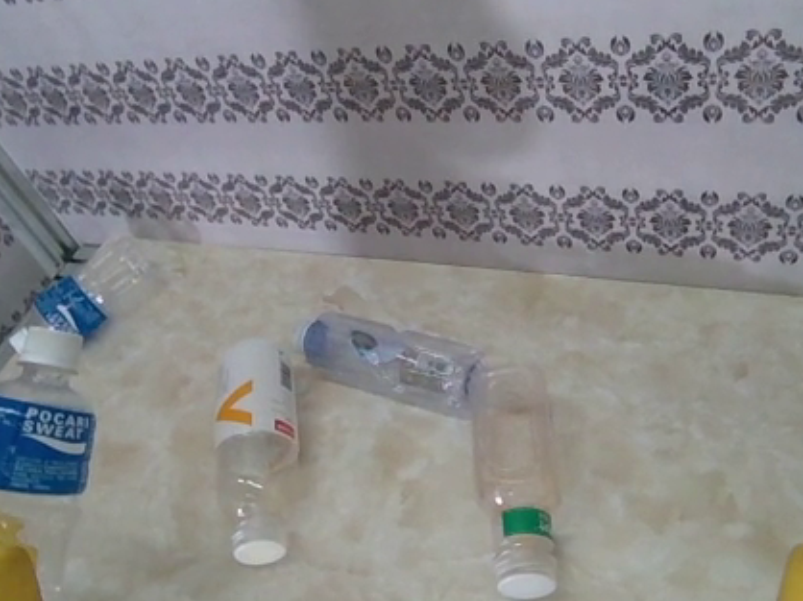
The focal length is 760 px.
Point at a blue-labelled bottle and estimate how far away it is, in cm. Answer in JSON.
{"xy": [415, 367], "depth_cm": 60.7}
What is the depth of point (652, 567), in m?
0.501
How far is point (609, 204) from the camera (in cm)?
61.5
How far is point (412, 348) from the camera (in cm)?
61.9
